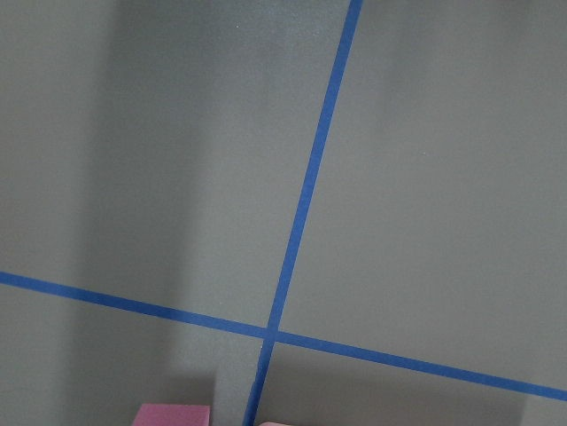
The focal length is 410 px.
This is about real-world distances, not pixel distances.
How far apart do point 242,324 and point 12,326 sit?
7.62 inches

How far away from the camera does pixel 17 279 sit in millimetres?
341

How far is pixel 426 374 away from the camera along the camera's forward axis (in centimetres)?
37.3

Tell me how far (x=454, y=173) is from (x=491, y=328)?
0.147 m

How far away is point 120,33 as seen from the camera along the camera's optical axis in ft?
1.077

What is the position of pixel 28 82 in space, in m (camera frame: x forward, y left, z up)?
(0.327, 0.205, 0.104)

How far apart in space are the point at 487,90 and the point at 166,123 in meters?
0.275

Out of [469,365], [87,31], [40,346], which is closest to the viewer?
[87,31]

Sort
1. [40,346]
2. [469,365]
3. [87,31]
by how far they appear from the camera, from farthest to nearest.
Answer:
[469,365] → [40,346] → [87,31]

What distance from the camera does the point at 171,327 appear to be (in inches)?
13.91

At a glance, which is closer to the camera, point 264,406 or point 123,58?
point 123,58

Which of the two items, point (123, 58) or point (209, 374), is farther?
point (209, 374)

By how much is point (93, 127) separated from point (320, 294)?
23.6 centimetres

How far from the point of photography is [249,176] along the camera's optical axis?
0.345m

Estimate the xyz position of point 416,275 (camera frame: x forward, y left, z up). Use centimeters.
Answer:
(36.3, -11.8, -5.7)

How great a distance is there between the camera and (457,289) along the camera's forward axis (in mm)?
367

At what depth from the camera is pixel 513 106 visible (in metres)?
0.354

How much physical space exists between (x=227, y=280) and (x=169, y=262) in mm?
51

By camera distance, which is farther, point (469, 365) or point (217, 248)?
point (469, 365)

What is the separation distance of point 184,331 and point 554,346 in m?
0.339

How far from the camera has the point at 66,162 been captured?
0.335 metres

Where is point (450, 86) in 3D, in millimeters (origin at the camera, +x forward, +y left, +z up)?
(349, -142, 107)

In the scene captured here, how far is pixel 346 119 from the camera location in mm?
346
